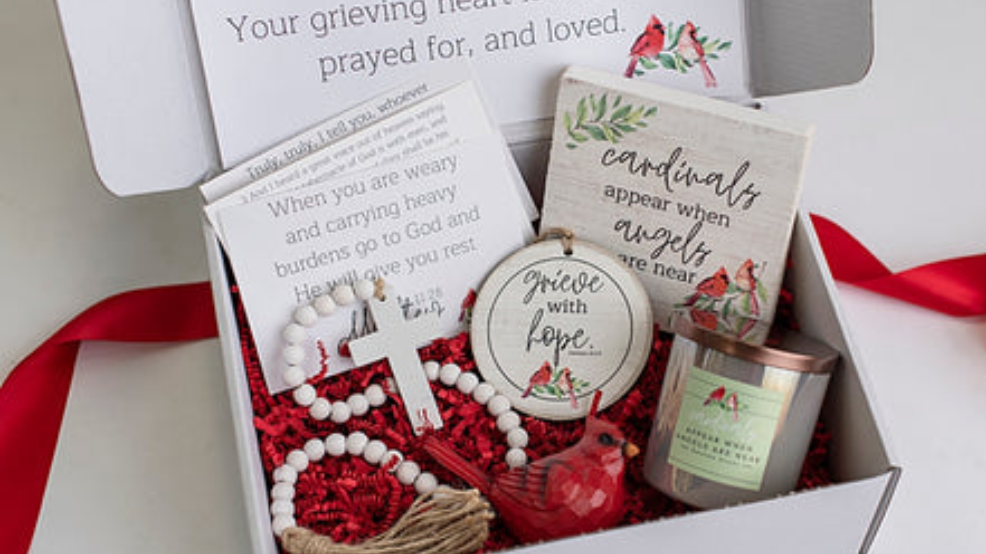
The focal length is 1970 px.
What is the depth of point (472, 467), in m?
0.95
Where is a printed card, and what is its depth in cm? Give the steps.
Location: (365, 146)
Edges: (204, 186), (490, 119)
Size in the image = √((490 - 204)² + (186 - 119)²) = 294 px
Actual size ≈ 14.9 cm
Distance from the camera = focal length · actual size / size in the image = 1970 · 14.9 / 294 = 99.8 cm
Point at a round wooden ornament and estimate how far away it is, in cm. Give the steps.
Location: (562, 327)
Edges: (493, 385), (627, 269)
Size in the image = √((627 - 493)² + (385 - 269)²) = 177 px
Actual size ≈ 9.0 cm
Distance from the camera = focal length · actual size / size in the image = 1970 · 9.0 / 177 = 100.2 cm
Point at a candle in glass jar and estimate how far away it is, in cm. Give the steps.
Location: (734, 416)
Edges: (665, 492), (806, 336)
Size in the image = √((806 - 665)² + (492 - 336)²) = 210 px
Actual size ≈ 9.9 cm
Distance from the camera = focal length · actual size / size in the image = 1970 · 9.9 / 210 = 92.9 cm
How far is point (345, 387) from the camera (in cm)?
100.0
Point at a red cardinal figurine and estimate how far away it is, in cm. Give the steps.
Location: (553, 483)
Edges: (439, 463), (622, 481)
Size in the image = √((622 - 439)² + (481 - 463)²) = 184 px
Actual size ≈ 8.6 cm
Distance from the camera = focal length · actual size / size in the image = 1970 · 8.6 / 184 = 92.1 cm
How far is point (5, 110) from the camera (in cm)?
114.5
